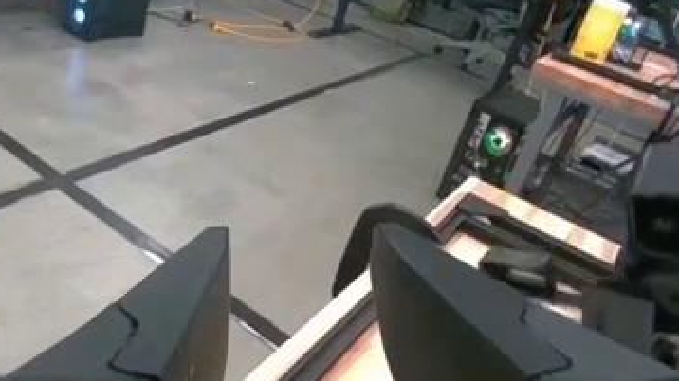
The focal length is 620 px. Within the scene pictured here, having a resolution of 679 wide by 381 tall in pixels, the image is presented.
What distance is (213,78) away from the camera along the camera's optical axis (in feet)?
11.522

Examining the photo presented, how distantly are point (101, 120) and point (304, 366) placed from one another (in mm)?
2470

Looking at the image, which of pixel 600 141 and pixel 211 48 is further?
pixel 211 48

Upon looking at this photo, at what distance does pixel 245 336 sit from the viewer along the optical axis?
72.14 inches

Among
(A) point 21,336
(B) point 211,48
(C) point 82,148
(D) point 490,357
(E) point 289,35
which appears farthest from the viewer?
(E) point 289,35

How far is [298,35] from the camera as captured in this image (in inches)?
186.72

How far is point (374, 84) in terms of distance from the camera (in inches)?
165.21

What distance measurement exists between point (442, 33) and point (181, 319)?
5385mm

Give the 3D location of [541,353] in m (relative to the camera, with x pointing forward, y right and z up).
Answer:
(0.067, 0.020, -0.016)

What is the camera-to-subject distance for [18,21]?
3.435m

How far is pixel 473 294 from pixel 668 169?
25.1 centimetres

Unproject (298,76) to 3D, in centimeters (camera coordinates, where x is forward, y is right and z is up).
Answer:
(391.6, -26.9, 73.4)

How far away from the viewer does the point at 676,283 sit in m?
0.309

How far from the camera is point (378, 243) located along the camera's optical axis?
0.106m

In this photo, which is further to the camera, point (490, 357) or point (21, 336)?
point (21, 336)

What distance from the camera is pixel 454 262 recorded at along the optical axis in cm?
9.3

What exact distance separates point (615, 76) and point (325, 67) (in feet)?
8.036

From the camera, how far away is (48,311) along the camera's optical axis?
1654mm

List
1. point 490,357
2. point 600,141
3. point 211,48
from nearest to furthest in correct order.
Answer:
point 490,357 → point 600,141 → point 211,48

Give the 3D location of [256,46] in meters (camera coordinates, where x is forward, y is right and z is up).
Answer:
(4.236, -0.585, 1.017)

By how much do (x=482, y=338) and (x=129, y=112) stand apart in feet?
9.826

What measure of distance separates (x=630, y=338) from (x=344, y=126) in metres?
3.179
